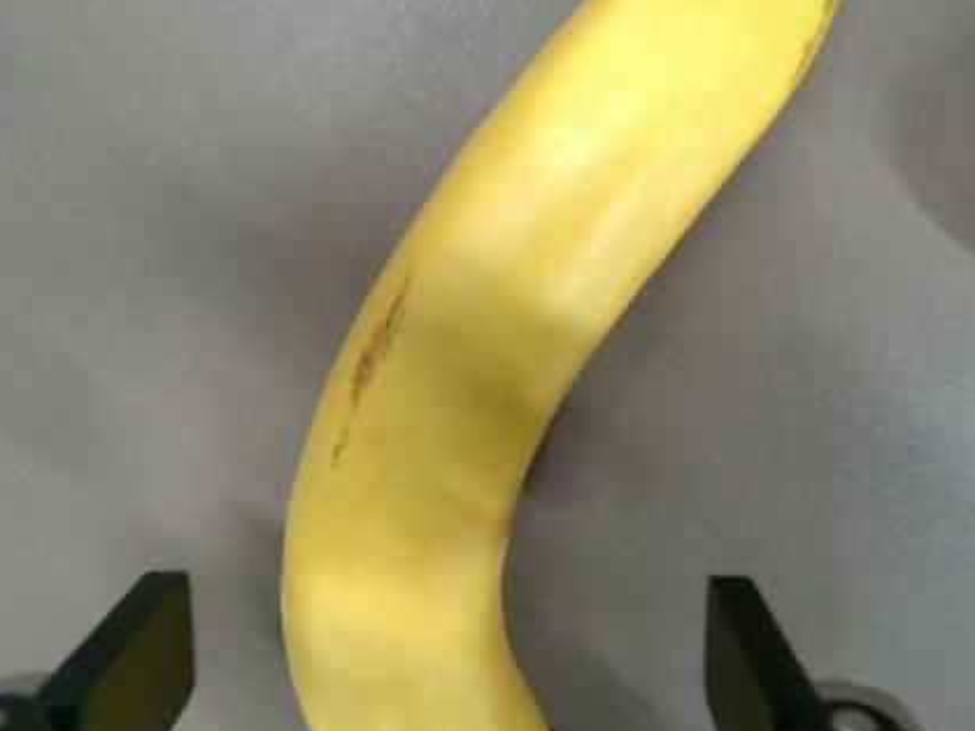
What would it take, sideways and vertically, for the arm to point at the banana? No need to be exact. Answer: 34 mm right, then 95 mm up
